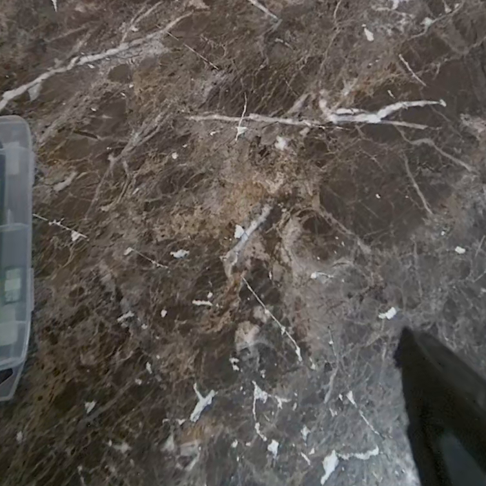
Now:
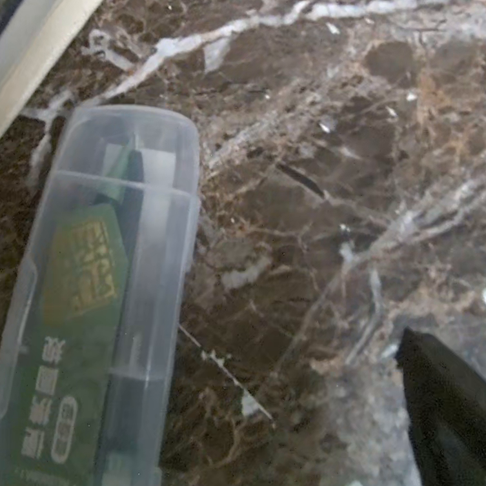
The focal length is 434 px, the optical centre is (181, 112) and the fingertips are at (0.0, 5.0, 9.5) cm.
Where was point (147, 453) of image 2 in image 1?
[24, 261]
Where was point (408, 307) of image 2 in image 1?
[141, 171]
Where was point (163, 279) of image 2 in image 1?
[20, 188]
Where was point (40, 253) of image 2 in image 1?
out of view
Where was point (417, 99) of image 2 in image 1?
[133, 86]
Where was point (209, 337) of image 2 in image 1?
[51, 214]
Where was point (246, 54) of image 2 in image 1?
[50, 87]
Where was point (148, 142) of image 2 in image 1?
[4, 139]
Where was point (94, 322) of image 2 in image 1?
out of view
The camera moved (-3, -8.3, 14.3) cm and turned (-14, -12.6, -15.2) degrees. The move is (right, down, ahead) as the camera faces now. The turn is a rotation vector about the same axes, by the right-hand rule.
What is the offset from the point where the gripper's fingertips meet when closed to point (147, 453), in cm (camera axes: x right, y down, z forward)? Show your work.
Same point in image 1: (24, 261)
Lens distortion: small
Without the rotation = (24, 261) rotated by (14, 12.6, 15.2) degrees = (112, 116)
Parallax in y = 116 - 453 = -337 px
Pixels from centre = 116 - 112 = 4 px
Depth = (focal length × move down - pixels from centre × move ahead) / parallax = (434 × (-8.3) - 4 × 14.3) / (-337) = (-3602.2 - 57.2) / (-337) = -3659.4 / (-337) = 10.9 cm
Right of the camera ≈ -0.8 cm
Down from the camera ≈ 8.0 cm
From the fingertips = (right, down, depth) - fingertips = (-0.8, 8.0, 10.9) - (0.0, 5.0, 9.5) = (-0.8, 3.0, 1.4) cm
Would closing now pinch that exact spot? no
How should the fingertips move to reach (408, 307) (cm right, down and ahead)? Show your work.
Same point in image 1: (141, 171)
Lens distortion: small
Without the rotation = (141, 171) rotated by (14, 12.6, 15.2) degrees = (236, 65)
Parallax in y = 65 - 307 = -242 px
Pixels from centre = 65 - 112 = -47 px
Depth = (focal length × move down - pixels from centre × move ahead) / parallax = (434 × (-8.3) - (-47) × 14.3) / (-242) = (-3602.2 - (-672.1)) / (-242) = -2930.1 / (-242) = 12.1 cm
Right of the camera ≈ 6.3 cm
Down from the camera ≈ 5.1 cm
From the fingertips = (right, down, depth) - fingertips = (6.3, 5.1, 12.1) - (0.0, 5.0, 9.5) = (6.3, 0.1, 2.6) cm
Would closing now pinch that exact spot? no
